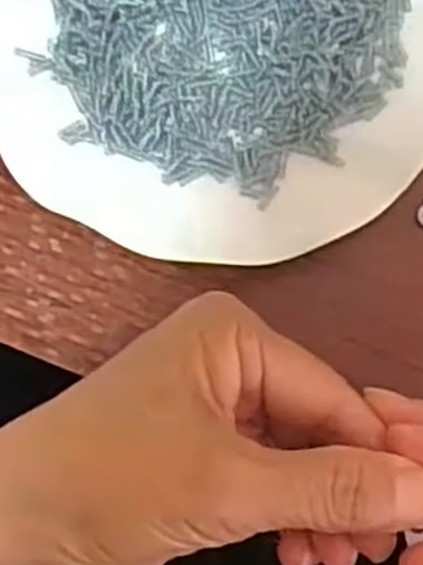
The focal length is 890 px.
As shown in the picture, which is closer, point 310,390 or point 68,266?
point 310,390

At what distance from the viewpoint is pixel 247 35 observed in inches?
14.33

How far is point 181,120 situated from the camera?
0.359 meters

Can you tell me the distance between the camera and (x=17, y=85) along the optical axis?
1.152ft

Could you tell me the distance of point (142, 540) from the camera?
209 millimetres

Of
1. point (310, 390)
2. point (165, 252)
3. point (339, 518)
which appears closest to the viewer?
point (339, 518)

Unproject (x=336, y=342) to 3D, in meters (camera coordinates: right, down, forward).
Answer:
(0.050, 0.024, 0.353)

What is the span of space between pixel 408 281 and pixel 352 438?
132 mm

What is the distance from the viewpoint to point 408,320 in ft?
1.163

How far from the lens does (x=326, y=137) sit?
1.172ft

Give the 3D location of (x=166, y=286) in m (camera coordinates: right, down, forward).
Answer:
(-0.018, 0.002, 0.359)

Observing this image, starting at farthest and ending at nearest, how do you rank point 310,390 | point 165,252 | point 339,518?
1. point 165,252
2. point 310,390
3. point 339,518

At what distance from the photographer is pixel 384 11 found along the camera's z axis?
0.361 meters

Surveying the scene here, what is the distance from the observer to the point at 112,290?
360 millimetres

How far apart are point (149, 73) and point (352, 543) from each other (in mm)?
207

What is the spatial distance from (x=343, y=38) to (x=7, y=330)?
0.581 ft

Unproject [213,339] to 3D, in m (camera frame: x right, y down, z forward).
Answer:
(0.001, 0.015, 0.235)

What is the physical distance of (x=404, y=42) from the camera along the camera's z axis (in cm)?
35.9

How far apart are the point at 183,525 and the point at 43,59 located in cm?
21.5

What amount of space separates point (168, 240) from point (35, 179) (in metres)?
0.054

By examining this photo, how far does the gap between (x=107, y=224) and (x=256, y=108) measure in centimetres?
7.7

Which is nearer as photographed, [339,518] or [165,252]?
[339,518]

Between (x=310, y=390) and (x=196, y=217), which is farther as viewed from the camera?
(x=196, y=217)
